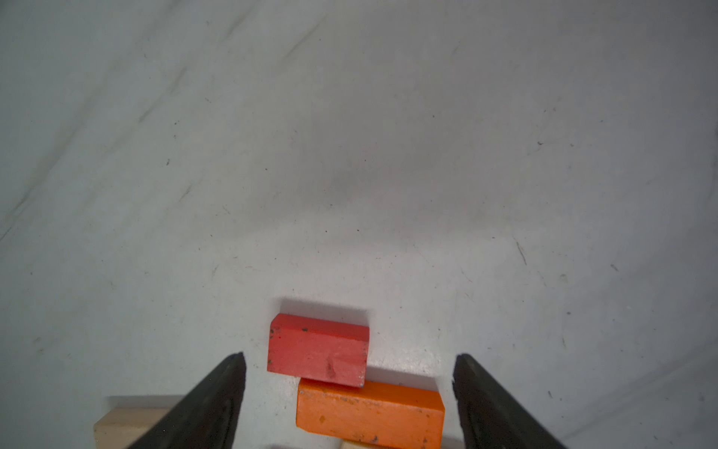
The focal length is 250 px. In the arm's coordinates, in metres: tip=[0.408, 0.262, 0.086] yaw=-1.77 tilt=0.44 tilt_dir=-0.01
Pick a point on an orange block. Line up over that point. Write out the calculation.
Orange block: at (387, 415)
Where the gripper would land: (360, 305)
Error right in the image ≈ 0.017 m
Error up in the image ≈ -0.060 m
Image right, in the arm's axes = (cos(yaw), sin(yaw)) = (cos(-1.77), sin(-1.77)) = (-0.198, -0.980)
Image up, in the arm's axes = (-sin(yaw), cos(yaw)) = (0.980, -0.198)
Move = error right * image right + error up * image up = 0.017 * (-0.198, -0.980) + (-0.060) * (0.980, -0.198) = (-0.062, -0.005) m
Target = tip + move = (0.408, 0.262) + (-0.062, -0.005) = (0.346, 0.257) m
Length of the move = sqrt((-0.062)^2 + (-0.005)^2) = 0.062 m
Lined up before moving (within 0.02 m)? 0.062 >= 0.02, so no
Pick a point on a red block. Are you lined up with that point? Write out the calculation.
Red block: at (320, 350)
Where the gripper would land: (360, 305)
Error right in the image ≈ -0.023 m
Error up in the image ≈ -0.022 m
Image right, in the arm's axes = (cos(yaw), sin(yaw)) = (cos(-1.77), sin(-1.77)) = (-0.198, -0.980)
Image up, in the arm's axes = (-sin(yaw), cos(yaw)) = (0.980, -0.198)
Move = error right * image right + error up * image up = -0.023 * (-0.198, -0.980) + (-0.022) * (0.980, -0.198) = (-0.017, 0.027) m
Target = tip + move = (0.408, 0.262) + (-0.017, 0.027) = (0.391, 0.289) m
Length of the move = sqrt((-0.017)^2 + 0.027^2) = 0.032 m
Lined up (within 0.02 m)? 0.032 >= 0.02, so no
